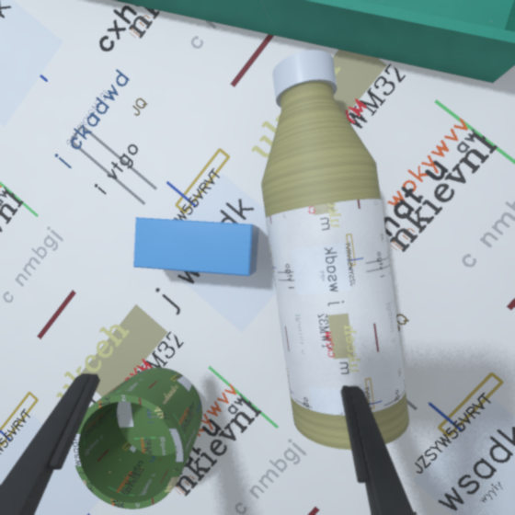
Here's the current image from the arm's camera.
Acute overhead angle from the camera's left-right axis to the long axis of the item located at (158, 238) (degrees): 4
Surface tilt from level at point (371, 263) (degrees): 34
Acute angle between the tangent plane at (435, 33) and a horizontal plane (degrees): 90
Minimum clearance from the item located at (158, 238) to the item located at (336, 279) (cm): 0.6
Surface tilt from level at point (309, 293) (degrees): 25
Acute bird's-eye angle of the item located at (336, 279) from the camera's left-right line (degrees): 82
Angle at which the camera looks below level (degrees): 83
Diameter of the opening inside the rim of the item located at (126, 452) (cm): 5.2
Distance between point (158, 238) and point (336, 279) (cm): 9.2
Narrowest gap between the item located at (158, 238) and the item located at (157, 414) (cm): 6.3
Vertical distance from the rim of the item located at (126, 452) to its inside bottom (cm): 3.4
